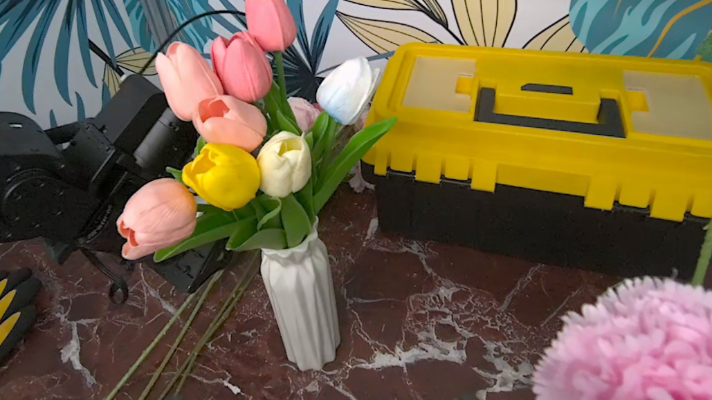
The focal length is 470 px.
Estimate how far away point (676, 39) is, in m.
0.502
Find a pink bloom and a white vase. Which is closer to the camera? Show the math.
Pink bloom: at (230, 123), depth ≈ 27.3 cm
White vase: at (295, 270), depth ≈ 38.6 cm
Depths: 27.3 < 38.6
Answer: pink bloom
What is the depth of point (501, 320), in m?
0.502
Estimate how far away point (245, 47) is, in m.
0.297
